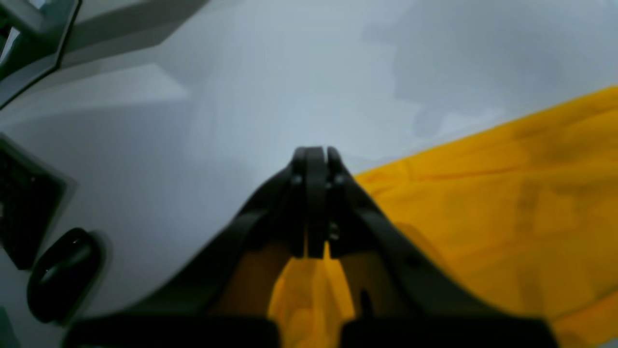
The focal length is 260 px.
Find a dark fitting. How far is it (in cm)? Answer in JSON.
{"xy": [63, 275], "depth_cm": 28.0}
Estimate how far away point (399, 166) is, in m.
0.20
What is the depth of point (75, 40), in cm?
47.9
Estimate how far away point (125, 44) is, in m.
0.41
